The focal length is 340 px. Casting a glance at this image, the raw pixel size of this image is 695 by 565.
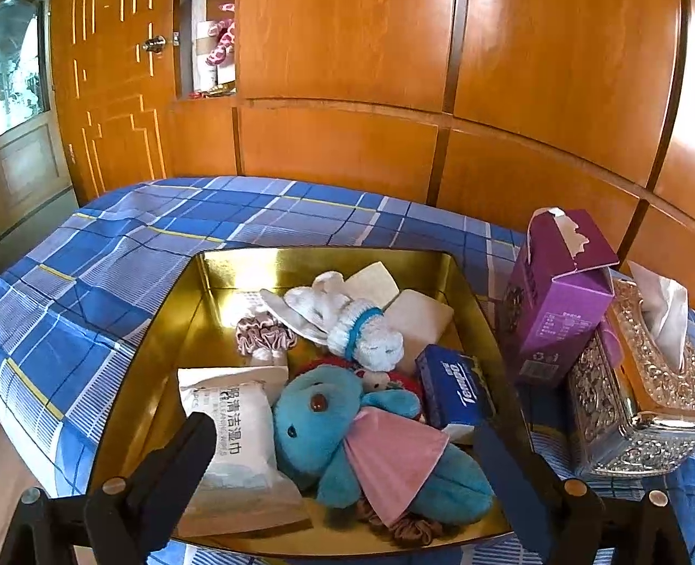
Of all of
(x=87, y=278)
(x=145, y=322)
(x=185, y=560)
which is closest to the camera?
(x=185, y=560)

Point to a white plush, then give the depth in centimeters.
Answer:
(347,315), 24.0 centimeters

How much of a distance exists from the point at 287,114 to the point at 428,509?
609mm

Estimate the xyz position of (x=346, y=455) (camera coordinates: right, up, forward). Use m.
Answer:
(0.000, -0.098, 0.172)

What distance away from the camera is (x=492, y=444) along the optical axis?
0.089m

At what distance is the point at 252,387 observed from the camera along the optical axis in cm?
21.0

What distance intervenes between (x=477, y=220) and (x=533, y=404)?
352 mm

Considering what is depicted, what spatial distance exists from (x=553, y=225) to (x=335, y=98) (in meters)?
0.423

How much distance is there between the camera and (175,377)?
0.853 feet

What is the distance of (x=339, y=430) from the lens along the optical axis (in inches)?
6.89

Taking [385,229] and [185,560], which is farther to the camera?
[385,229]

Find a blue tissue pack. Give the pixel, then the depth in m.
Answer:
(456, 386), 0.223 m

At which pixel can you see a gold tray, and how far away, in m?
[172, 332], 0.276 m

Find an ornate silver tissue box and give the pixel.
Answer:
(636, 375)

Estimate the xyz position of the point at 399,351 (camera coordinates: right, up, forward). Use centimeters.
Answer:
(3.8, -5.0, 23.8)

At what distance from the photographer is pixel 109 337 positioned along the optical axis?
28.1cm

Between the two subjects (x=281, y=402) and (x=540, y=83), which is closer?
(x=281, y=402)

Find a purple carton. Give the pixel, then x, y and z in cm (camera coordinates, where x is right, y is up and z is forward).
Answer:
[559,293], at (15.2, -0.4, 20.6)

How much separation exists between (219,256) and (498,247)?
1.247 ft

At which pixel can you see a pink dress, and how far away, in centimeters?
(394, 459), 16.7 centimeters

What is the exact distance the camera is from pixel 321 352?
0.882 ft

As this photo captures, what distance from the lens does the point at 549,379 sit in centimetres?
25.4

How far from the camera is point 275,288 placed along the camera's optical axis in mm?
361
